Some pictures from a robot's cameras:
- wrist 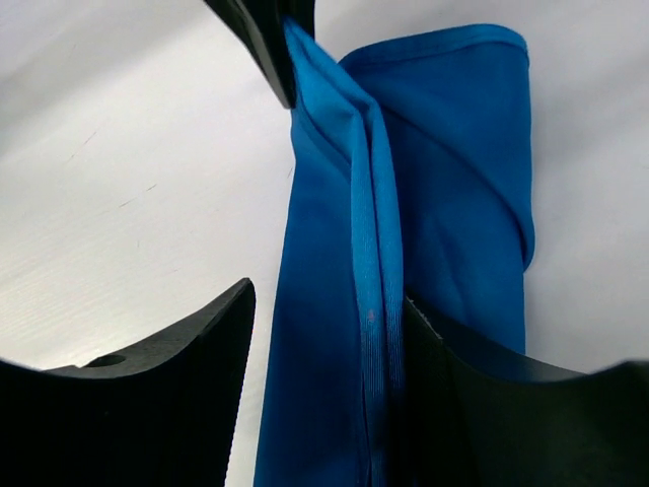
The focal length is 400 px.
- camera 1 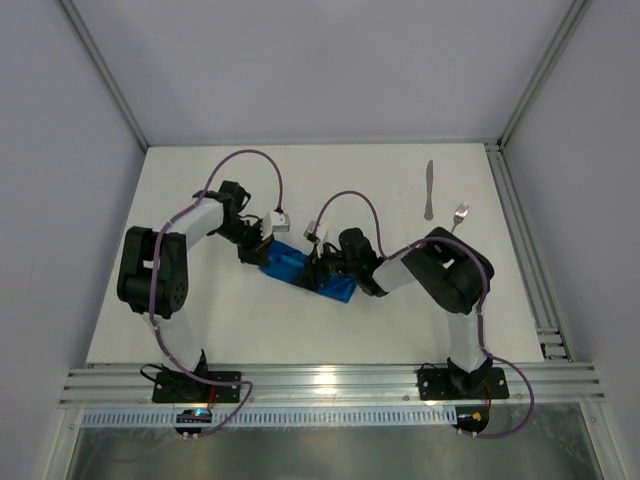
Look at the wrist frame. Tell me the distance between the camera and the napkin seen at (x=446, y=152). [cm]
15.8 centimeters.

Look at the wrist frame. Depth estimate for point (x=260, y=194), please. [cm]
19.4 centimeters.

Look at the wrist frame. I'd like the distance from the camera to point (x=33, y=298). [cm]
22.4 centimeters.

